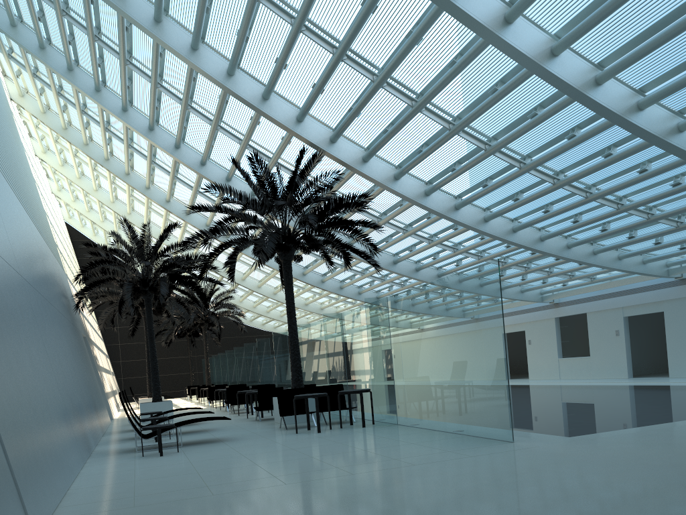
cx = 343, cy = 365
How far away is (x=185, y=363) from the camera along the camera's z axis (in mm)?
43383

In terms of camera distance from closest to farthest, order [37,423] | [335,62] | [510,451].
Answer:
[37,423] < [510,451] < [335,62]

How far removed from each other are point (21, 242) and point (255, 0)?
21.2 ft

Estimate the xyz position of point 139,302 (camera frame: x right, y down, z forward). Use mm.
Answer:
(-8251, -2567, 23625)

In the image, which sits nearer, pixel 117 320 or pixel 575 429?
pixel 575 429

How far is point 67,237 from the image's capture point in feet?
120

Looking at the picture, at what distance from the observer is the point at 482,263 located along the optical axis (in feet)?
69.7

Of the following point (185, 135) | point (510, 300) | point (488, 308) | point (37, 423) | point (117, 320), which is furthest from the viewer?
point (117, 320)

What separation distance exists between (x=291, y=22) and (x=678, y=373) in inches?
632

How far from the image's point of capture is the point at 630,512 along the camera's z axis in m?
4.44

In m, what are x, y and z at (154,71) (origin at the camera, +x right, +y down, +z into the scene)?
(-5.03, -7.86, 15.58)

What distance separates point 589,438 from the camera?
326 inches

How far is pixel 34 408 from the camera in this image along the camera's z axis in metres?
6.99

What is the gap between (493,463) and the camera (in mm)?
6894

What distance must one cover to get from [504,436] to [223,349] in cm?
3766

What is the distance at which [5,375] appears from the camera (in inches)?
236

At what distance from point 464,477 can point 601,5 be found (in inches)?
286

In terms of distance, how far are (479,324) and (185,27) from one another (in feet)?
34.4

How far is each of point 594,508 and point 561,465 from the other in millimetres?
1897

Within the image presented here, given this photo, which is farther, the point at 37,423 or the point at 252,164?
the point at 252,164

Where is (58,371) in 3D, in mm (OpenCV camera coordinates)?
(-5068, 99, 10409)

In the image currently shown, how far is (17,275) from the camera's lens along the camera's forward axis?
9.15 m

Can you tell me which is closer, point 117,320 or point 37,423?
point 37,423
